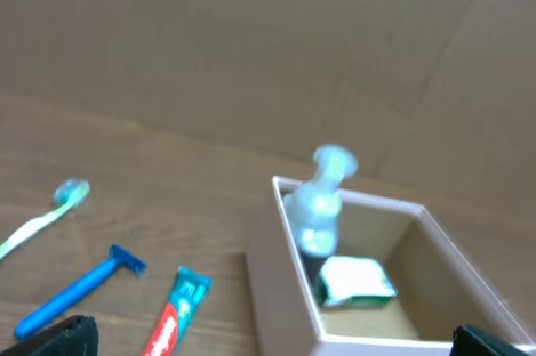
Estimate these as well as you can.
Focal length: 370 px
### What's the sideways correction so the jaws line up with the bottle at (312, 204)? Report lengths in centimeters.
Right: 3.3 centimeters.

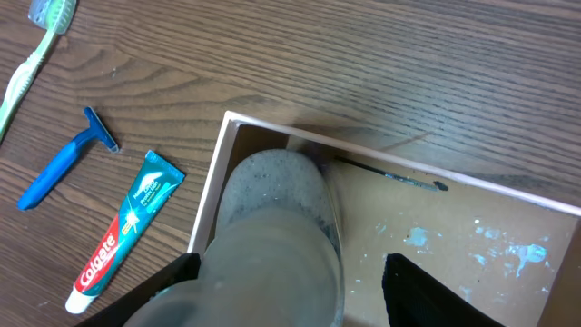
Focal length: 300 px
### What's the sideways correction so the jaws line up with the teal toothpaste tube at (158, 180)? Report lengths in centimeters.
Left: 10.1 centimeters.

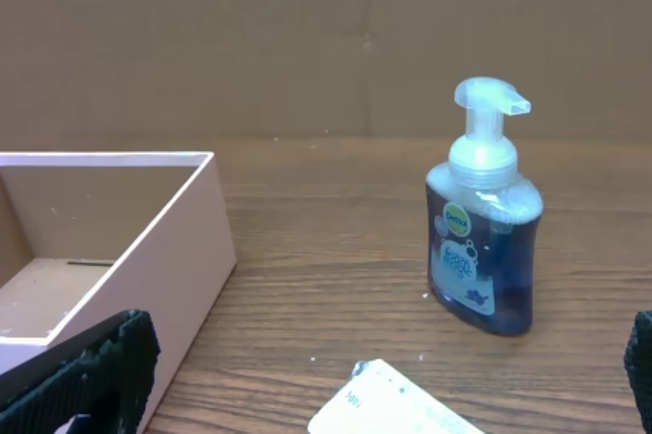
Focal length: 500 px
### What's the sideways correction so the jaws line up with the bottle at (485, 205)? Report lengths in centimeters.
Right: 6.1 centimeters.

